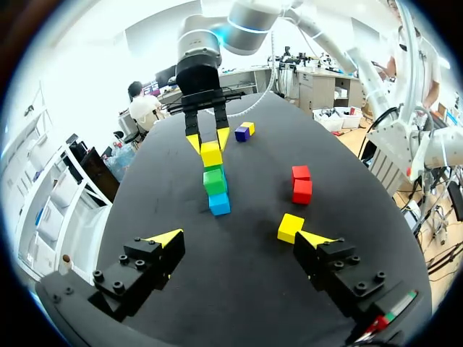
the green cube at pixel x=213, y=178 real width: 0.033 meters
the yellow cube at pixel x=291, y=224 camera distance: 0.197 meters
real distance the yellow cube at pixel x=291, y=224 to the small red cube at pixel x=302, y=187: 0.072 meters
distant one of the purple cube at pixel x=241, y=133, the green cube at pixel x=213, y=178: the purple cube
